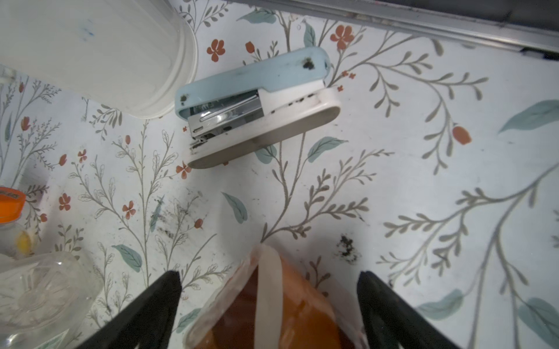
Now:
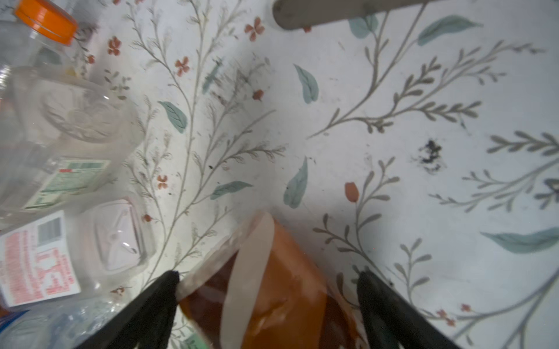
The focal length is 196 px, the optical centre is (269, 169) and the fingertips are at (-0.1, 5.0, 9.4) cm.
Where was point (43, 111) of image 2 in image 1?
out of view
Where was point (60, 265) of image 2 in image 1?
out of view
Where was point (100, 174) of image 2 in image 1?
[61, 342]
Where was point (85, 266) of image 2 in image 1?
out of view
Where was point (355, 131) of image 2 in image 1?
[284, 239]
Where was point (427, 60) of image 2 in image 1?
[319, 173]
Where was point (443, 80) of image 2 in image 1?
[335, 186]
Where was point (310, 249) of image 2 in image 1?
out of view
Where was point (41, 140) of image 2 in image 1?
out of view
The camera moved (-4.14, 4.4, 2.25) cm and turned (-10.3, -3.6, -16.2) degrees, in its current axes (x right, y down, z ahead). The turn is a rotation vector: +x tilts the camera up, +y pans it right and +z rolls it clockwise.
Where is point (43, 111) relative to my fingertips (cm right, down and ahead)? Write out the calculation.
Match in image 1: out of view, so can't triangulate
Depth: about 11.7 cm
Right of the camera: about -13.5 cm
Down from the camera: about -3.3 cm
From the fingertips = (right, down, depth) - fingertips = (-13.5, -3.3, 11.7) - (-0.1, 5.0, 9.4) = (-13.4, -8.3, 2.3) cm
Between the fingers? no
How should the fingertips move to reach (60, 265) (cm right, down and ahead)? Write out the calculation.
Match in image 1: out of view, so can't triangulate
Depth: about 12.7 cm
Right of the camera: about -13.6 cm
Down from the camera: about 5.9 cm
From the fingertips = (right, down, depth) - fingertips = (-13.6, 5.9, 12.7) - (-0.1, 5.0, 9.4) = (-13.5, 0.9, 3.3) cm
Between the fingers? no
